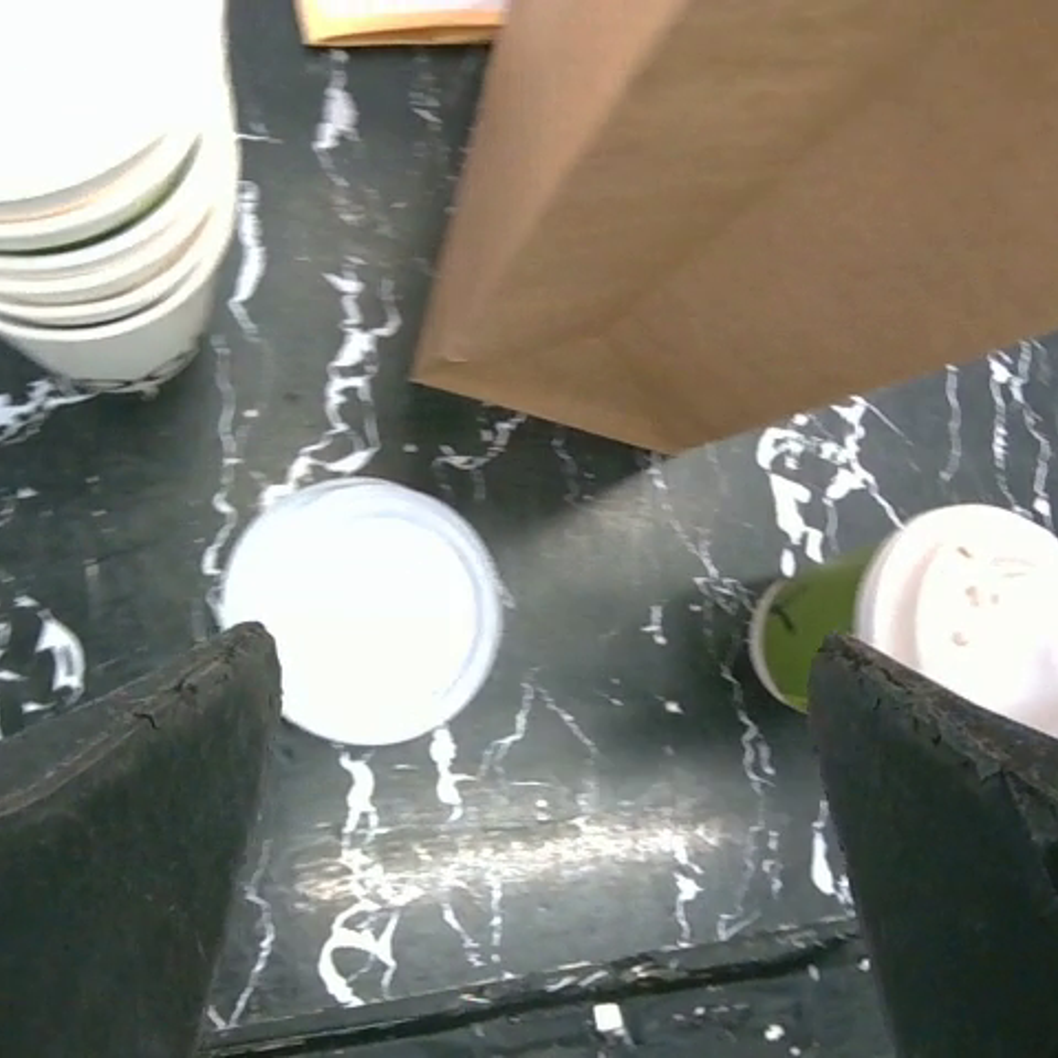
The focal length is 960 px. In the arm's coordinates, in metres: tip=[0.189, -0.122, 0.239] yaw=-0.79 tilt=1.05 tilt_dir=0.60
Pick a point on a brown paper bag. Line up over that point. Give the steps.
Brown paper bag: at (803, 197)
Spot straight below the gripper: (377, 666)
Error right in the picture ≈ 0.067 m
Error up in the picture ≈ 0.101 m
Picture right, in the arm's axes = (cos(yaw), sin(yaw)) = (cos(-0.79), sin(-0.79)) = (0.704, -0.710)
Picture up, in the arm's axes = (-sin(yaw), cos(yaw)) = (0.710, 0.704)
Move = error right · picture right + error up · picture up = 0.067 · (0.704, -0.710) + 0.101 · (0.710, 0.704) = (0.119, 0.024) m
New position = tip + move = (0.189, -0.122) + (0.119, 0.024) = (0.308, -0.098) m
Distance to move = √(0.119² + 0.024²) = 0.121 m
Already lined up (within 0.02 m)? 0.121 ≥ 0.02, so no
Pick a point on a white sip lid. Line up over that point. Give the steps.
White sip lid: at (979, 605)
Spot straight below the gripper: (377, 666)
Error right in the picture ≈ 0.185 m
Error up in the picture ≈ 0.021 m
Picture right, in the arm's axes = (cos(yaw), sin(yaw)) = (cos(-0.79), sin(-0.79)) = (0.704, -0.710)
Picture up, in the arm's axes = (-sin(yaw), cos(yaw)) = (0.710, 0.704)
Move = error right · picture right + error up · picture up = 0.185 · (0.704, -0.710) + 0.021 · (0.710, 0.704) = (0.145, -0.117) m
New position = tip + move = (0.189, -0.122) + (0.145, -0.117) = (0.334, -0.239) m
Distance to move = √(0.145² + (-0.117)²) = 0.186 m
Already lined up (within 0.02 m)? 0.186 ≥ 0.02, so no
